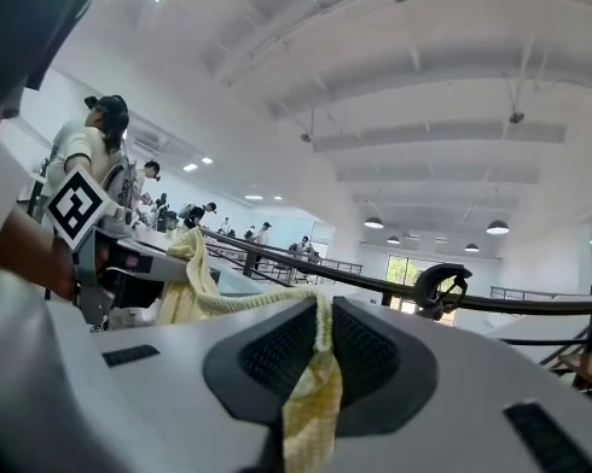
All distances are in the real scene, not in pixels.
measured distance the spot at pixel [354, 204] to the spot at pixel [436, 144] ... 4.2 metres
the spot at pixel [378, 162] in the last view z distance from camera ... 4.4 metres
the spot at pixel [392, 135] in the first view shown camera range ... 3.2 metres
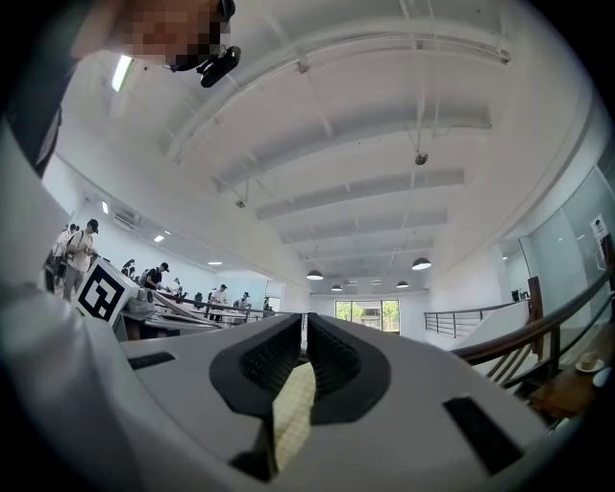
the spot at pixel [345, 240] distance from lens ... 5.1 metres
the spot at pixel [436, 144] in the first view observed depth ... 2.8 metres
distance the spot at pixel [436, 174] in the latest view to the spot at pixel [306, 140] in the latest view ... 2.9 metres
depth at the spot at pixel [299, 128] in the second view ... 2.0 metres
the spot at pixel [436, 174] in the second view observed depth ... 2.4 metres
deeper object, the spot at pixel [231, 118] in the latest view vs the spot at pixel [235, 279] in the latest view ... the spot at pixel [235, 279] in the latest view
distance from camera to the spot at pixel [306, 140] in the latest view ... 2.3 metres
